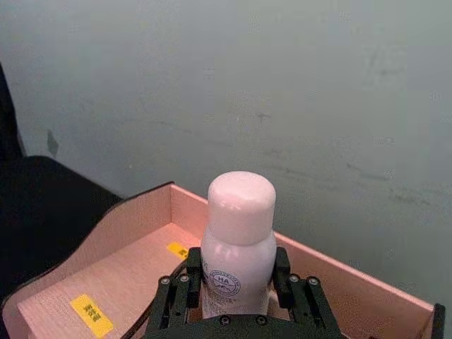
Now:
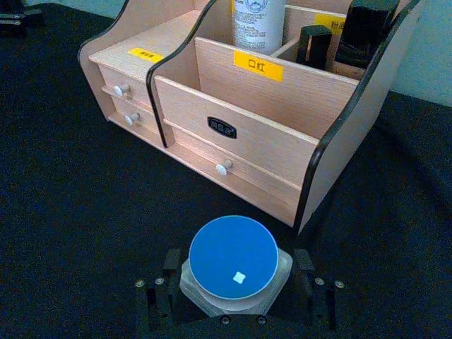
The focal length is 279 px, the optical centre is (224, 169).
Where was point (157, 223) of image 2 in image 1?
out of view
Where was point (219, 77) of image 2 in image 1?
out of view
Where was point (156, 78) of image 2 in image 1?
out of view
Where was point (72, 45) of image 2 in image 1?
[41, 216]
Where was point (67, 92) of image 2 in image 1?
out of view
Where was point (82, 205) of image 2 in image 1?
out of view
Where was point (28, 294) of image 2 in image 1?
out of view
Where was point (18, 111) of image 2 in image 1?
out of view
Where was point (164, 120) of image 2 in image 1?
out of view
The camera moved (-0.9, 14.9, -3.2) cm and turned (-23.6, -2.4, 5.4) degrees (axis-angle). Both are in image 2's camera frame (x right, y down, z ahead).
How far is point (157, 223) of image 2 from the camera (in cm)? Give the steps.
Match in image 1: out of view, so can't triangulate
Depth ≈ 24.9 cm
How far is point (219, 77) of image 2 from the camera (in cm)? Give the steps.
Match in image 1: out of view, so can't triangulate
Depth ≈ 27.6 cm
